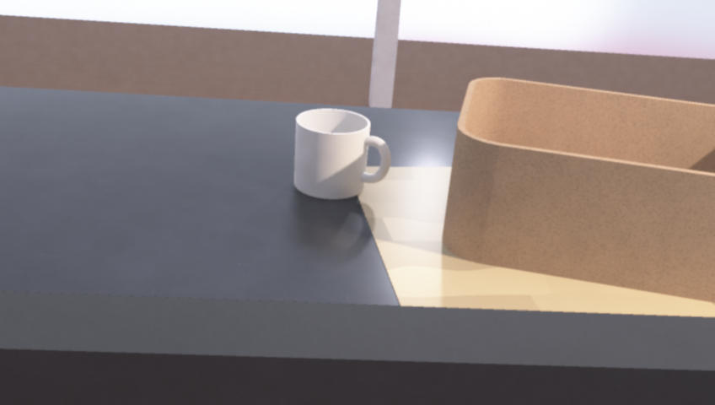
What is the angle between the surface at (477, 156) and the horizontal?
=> 90 degrees
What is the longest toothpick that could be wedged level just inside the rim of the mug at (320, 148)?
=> 7.1 cm
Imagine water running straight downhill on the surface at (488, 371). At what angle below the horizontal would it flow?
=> 90 degrees
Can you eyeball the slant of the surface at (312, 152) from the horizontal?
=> 90 degrees
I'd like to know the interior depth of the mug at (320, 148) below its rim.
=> 6.3 cm
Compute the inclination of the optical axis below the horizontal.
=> 25 degrees
